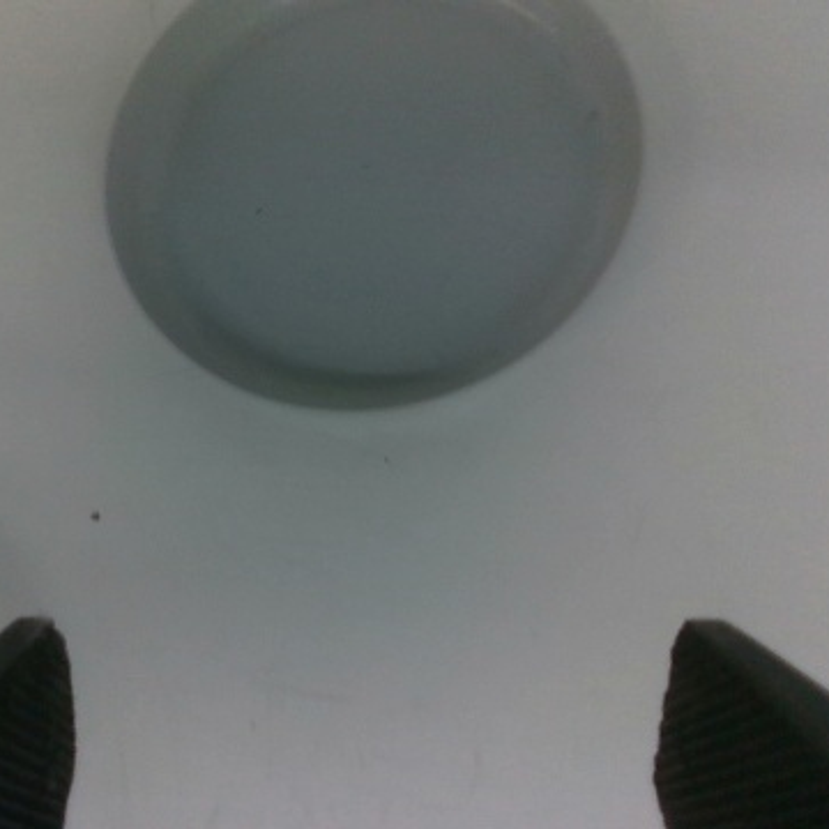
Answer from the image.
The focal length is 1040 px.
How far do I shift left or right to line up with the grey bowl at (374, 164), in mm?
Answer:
16 mm to the right
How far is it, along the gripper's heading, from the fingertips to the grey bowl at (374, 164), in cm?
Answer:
28.5 cm
